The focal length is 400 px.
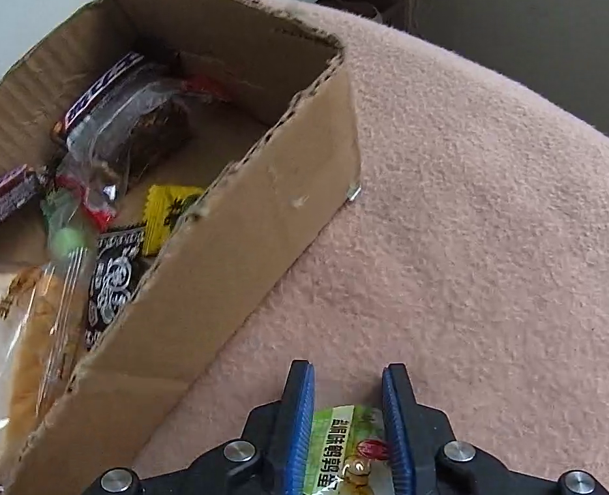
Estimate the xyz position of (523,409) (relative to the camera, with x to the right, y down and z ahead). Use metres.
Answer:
(0.069, 0.051, 0.107)

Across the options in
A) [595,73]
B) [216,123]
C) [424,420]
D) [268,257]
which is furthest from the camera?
[595,73]

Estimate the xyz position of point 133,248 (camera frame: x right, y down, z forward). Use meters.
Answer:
(-0.064, 0.000, 0.141)

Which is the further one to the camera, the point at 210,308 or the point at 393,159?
the point at 393,159

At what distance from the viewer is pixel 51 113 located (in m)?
0.18

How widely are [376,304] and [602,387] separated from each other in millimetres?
86

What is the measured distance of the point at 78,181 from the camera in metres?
0.15

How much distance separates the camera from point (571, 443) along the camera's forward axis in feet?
0.32

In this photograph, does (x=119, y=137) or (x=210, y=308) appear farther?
(x=119, y=137)

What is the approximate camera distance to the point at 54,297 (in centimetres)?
12.3

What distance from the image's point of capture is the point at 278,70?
0.13m

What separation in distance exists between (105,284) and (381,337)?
101 millimetres

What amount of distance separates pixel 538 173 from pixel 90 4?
0.744 feet

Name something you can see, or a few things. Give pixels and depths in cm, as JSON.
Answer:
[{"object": "small snack packet", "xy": [355, 462], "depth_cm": 10.0}, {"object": "pink blanket", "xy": [569, 285], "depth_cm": 11.9}, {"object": "cardboard box", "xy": [237, 279], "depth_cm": 10.9}]

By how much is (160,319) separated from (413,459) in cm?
6.4

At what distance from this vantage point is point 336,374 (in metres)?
0.12

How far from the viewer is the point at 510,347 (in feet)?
0.38

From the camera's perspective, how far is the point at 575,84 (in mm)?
480
